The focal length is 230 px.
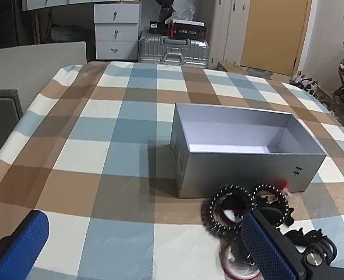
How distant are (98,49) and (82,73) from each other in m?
1.309

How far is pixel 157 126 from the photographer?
346 mm

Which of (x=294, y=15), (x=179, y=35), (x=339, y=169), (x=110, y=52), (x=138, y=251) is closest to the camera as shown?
(x=138, y=251)

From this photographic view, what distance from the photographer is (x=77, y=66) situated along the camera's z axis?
51.7 cm

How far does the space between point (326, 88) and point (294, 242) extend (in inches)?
88.23

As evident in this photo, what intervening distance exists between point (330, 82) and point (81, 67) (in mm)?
2204

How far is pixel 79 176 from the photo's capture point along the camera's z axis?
244 millimetres

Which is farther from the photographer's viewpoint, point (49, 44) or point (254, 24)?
point (254, 24)

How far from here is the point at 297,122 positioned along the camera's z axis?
291 millimetres

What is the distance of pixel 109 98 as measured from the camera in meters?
0.404

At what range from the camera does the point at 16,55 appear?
0.493 meters

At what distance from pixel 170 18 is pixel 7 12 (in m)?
1.339

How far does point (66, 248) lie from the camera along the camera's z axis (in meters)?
0.170

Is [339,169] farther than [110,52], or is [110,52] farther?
[110,52]

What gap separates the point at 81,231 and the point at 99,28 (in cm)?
168.0

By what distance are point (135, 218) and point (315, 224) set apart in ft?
0.707

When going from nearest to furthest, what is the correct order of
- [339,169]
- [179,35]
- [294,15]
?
1. [339,169]
2. [179,35]
3. [294,15]

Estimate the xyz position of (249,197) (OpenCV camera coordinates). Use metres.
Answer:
(0.079, 0.056, 0.214)

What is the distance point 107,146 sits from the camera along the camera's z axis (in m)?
0.294

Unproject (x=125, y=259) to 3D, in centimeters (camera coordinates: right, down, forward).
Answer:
(-3.8, 10.3, 17.4)

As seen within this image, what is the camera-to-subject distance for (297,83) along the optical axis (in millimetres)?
1794

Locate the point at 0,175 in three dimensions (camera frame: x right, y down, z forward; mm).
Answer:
(-211, 43, 219)

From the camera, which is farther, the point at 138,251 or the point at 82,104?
the point at 82,104
